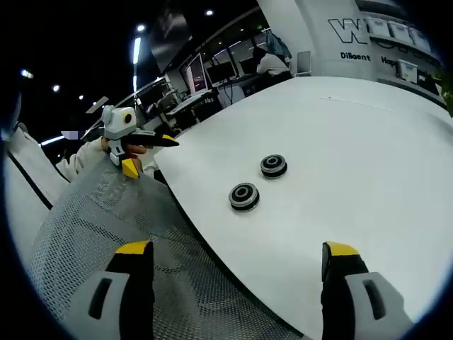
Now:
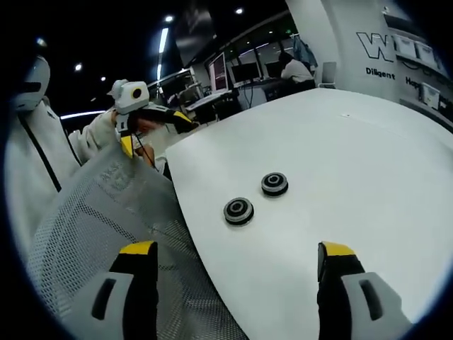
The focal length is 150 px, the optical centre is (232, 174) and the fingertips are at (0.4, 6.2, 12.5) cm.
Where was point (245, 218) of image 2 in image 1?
[251, 202]
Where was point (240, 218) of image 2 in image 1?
[246, 203]
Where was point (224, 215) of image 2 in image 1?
[229, 202]
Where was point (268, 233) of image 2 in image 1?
[273, 217]
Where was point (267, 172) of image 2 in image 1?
[264, 156]
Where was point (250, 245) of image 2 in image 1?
[258, 230]
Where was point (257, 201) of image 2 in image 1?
[259, 184]
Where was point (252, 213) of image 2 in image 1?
[257, 197]
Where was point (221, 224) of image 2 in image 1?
[228, 211]
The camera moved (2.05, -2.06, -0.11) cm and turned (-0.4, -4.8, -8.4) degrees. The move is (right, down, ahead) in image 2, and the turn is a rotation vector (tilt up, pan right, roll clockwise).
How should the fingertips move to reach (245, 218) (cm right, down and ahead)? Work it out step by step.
In image 1: (251, 202)
Lens distortion: small
With the camera's turn undone = (251, 202) rotated by (0.4, 4.8, 8.4) degrees = (260, 205)
Shift in x = 260 - 245 = 15 px
Pixels from centre = 260 - 232 = 28 px
Depth = (focal length · move right - pixels from centre · move ahead) / shift = (150 · 2.05 - 28 · (-0.11)) / 15 = (307.5 - (-3.08)) / 15 = 310.58 / 15 = 20.7 cm
Right of the camera ≈ 2.0 cm
Down from the camera ≈ 6.2 cm
Offset = (right, down, depth) - fingertips = (2.0, 6.2, 20.7) - (0.4, 6.2, 12.5) = (1.6, 0.0, 8.2) cm
Would closing now pinch that exact spot? no
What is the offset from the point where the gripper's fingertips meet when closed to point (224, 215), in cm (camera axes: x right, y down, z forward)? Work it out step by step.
In image 1: (229, 202)
Lens distortion: too large to triangulate
Depth ≈ 23.4 cm
Right of the camera ≈ -1.3 cm
Down from the camera ≈ 6.6 cm
Offset = (right, down, depth) - fingertips = (-1.3, 6.6, 23.4) - (0.4, 6.2, 12.5) = (-1.7, 0.4, 10.9) cm
Would closing now pinch that exact spot? no
